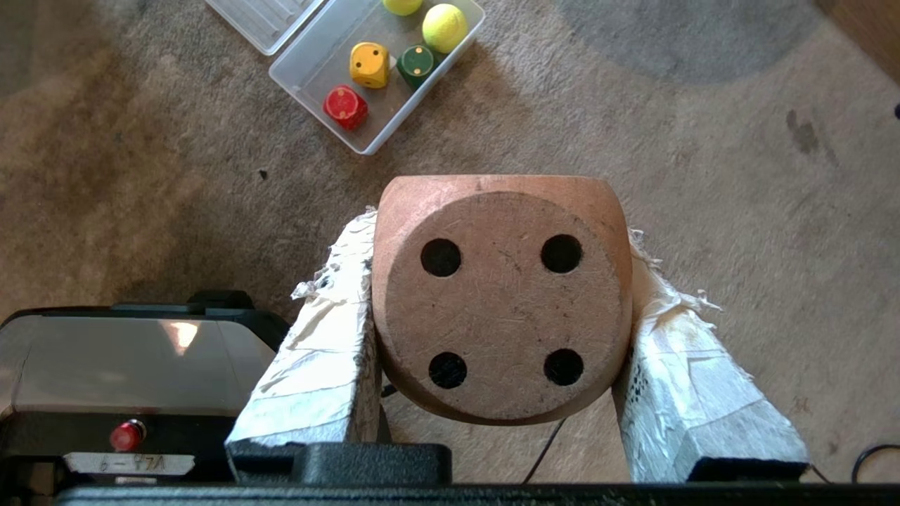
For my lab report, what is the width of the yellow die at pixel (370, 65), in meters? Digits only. 0.054
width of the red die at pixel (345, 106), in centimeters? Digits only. 5.8
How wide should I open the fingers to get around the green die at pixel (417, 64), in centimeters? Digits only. 5.3
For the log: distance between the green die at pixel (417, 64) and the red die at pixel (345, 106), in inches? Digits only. 4.6
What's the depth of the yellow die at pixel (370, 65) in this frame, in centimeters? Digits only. 63.3
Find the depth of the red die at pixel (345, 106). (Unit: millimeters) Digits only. 634
